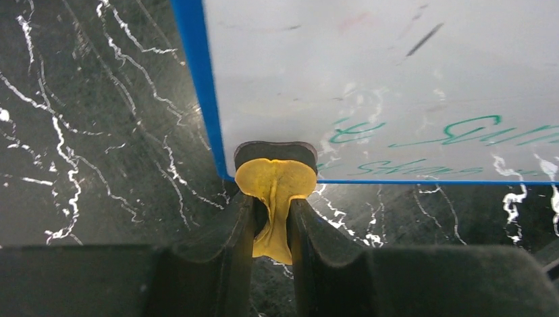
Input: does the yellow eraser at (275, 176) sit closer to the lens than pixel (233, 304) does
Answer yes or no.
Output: No.
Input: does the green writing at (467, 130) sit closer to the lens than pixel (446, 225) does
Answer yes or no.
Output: Yes.
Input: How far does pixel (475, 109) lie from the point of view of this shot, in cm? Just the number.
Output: 11.5
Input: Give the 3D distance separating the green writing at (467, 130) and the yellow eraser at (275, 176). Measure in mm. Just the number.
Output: 87
